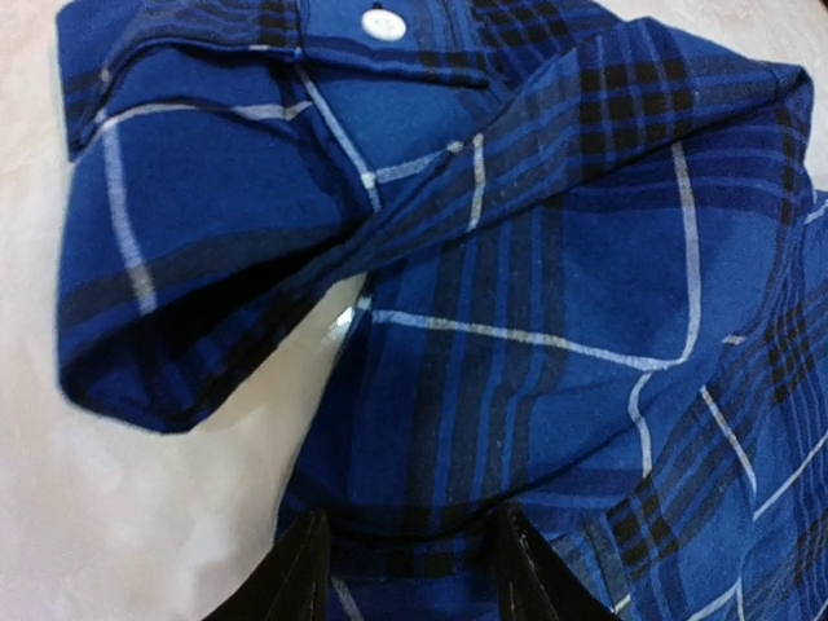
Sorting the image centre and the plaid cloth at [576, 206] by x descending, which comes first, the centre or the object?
the object

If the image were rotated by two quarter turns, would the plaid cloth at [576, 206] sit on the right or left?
left

